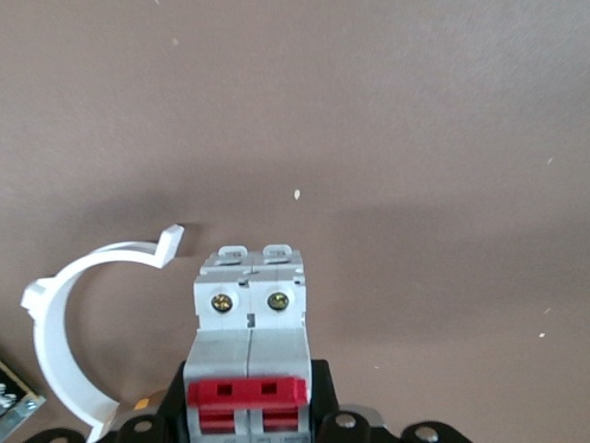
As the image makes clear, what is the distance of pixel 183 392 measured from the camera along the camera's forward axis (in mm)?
135

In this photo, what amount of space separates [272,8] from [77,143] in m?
0.134

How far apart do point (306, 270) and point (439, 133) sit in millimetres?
105

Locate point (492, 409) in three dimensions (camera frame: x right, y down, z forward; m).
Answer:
(0.117, 0.111, 0.275)

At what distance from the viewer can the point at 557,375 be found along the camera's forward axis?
0.875 feet

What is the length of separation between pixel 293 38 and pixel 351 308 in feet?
0.502

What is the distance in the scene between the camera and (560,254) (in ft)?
0.825

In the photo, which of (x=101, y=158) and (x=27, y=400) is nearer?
(x=101, y=158)

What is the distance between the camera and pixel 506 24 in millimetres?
229

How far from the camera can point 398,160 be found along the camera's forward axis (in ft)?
0.815

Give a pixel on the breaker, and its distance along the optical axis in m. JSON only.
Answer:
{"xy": [248, 322], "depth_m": 0.153}

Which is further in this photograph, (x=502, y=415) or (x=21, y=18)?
(x=502, y=415)

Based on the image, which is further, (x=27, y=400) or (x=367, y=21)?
(x=27, y=400)

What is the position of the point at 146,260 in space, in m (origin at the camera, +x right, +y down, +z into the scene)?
(-0.082, 0.022, 0.253)

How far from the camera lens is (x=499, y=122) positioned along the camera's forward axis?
0.240m

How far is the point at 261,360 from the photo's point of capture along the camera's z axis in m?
0.135

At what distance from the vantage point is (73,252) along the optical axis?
277 millimetres

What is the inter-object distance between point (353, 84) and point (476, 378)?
183 millimetres
